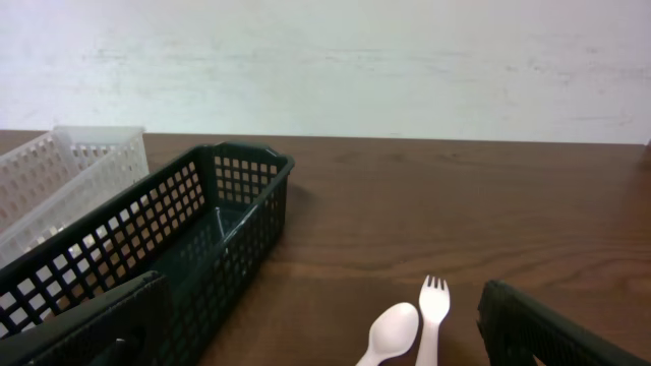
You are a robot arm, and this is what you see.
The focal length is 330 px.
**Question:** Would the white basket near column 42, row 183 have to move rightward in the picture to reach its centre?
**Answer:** Yes

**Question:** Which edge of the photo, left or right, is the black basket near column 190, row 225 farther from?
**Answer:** Right

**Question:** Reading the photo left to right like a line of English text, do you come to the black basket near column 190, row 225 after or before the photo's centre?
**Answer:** Before

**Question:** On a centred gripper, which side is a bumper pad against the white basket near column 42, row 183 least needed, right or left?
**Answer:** Right

